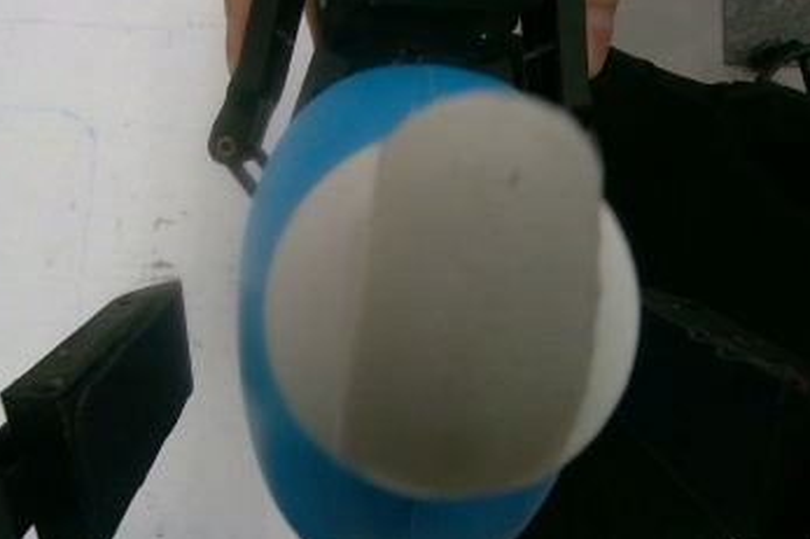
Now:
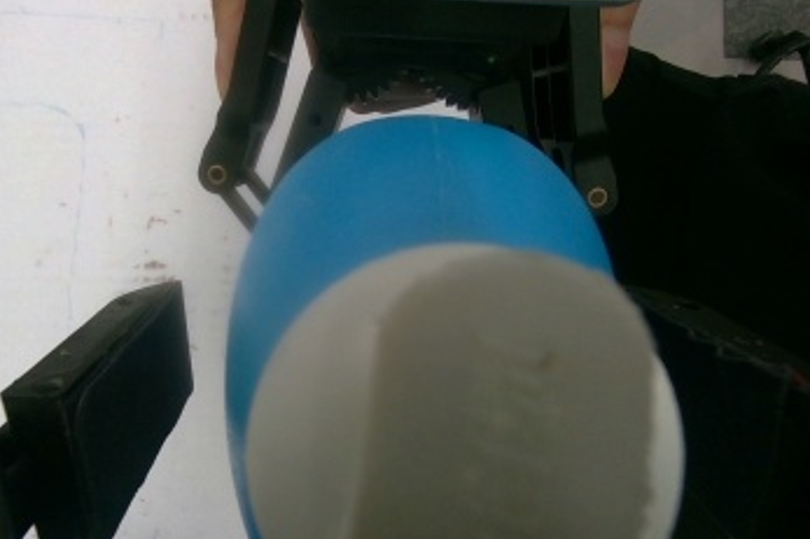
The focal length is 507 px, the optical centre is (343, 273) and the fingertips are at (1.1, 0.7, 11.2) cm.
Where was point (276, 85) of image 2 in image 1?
[282, 65]
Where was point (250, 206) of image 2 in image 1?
[255, 178]
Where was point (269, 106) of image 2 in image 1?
[275, 84]
